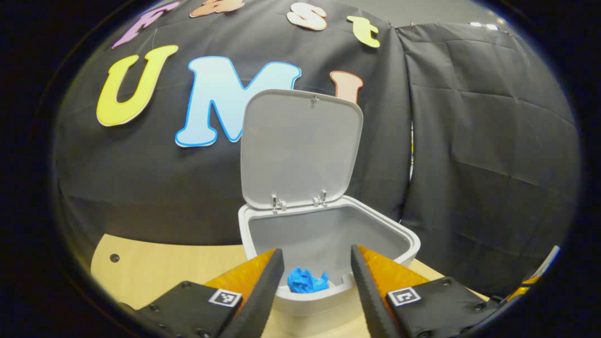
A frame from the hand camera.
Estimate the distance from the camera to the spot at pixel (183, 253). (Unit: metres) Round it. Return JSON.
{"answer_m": 0.48}
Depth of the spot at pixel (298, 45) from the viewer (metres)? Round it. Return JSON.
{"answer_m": 0.53}
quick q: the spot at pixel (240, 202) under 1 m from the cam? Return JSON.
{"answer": true}
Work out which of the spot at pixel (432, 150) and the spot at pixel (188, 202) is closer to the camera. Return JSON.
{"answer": "spot at pixel (188, 202)"}
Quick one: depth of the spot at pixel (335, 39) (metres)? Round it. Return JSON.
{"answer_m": 0.57}
